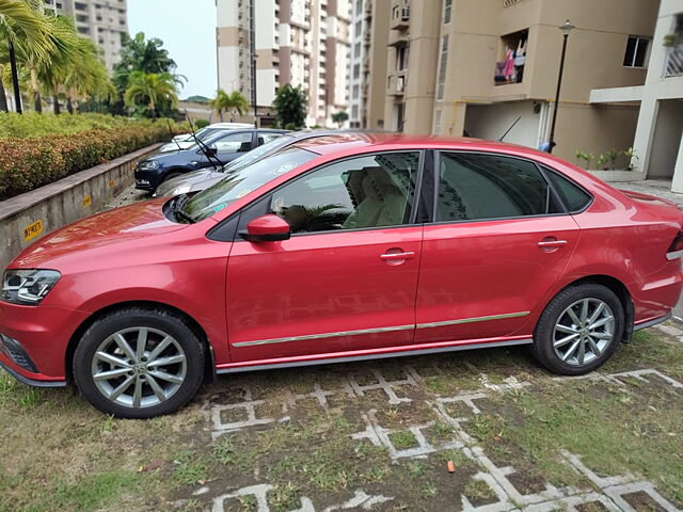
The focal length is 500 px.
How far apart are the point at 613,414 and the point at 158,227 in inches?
118

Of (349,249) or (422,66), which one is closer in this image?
(349,249)

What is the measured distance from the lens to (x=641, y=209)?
3582mm

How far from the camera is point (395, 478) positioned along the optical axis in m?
2.49

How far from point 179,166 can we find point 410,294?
808 centimetres

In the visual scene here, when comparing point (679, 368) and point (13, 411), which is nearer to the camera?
point (13, 411)

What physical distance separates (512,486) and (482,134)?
2916 cm

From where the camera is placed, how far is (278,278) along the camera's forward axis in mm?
2865

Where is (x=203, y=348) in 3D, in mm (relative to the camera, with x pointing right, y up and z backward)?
(-804, -537, -2920)

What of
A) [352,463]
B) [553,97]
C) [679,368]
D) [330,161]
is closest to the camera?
[352,463]

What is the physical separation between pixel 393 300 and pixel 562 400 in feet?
4.29

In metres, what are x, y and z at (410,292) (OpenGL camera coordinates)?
(0.42, -0.23, -3.09)

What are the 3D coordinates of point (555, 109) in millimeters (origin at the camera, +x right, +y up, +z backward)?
(8843, 6065, -20750)

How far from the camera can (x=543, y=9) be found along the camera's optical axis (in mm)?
21469

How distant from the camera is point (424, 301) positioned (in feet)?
10.3

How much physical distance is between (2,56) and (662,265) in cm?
1446

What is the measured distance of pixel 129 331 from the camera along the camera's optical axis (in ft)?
9.05

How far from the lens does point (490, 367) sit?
12.1 ft

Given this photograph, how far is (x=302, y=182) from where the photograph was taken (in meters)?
3.04

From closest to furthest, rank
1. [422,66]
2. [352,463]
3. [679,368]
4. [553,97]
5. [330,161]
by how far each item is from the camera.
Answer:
[352,463] → [330,161] → [679,368] → [553,97] → [422,66]

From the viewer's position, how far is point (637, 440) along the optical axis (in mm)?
2859

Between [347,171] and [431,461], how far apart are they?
5.71ft

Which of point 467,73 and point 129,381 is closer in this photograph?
point 129,381
